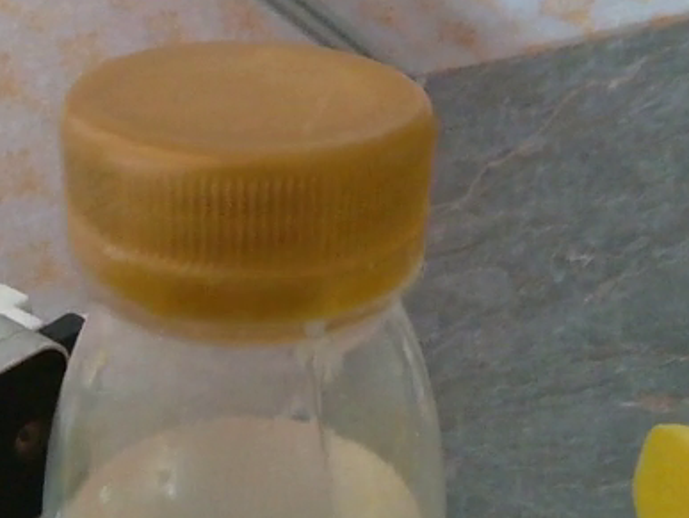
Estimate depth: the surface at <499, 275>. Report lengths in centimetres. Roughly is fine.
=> 60
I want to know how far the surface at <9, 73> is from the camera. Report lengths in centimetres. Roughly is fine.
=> 65
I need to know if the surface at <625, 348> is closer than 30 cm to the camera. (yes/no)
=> No
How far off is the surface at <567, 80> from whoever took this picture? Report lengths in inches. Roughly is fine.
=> 25
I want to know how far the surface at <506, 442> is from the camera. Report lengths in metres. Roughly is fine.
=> 0.52
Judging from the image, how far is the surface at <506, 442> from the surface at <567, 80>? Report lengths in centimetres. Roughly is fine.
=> 33
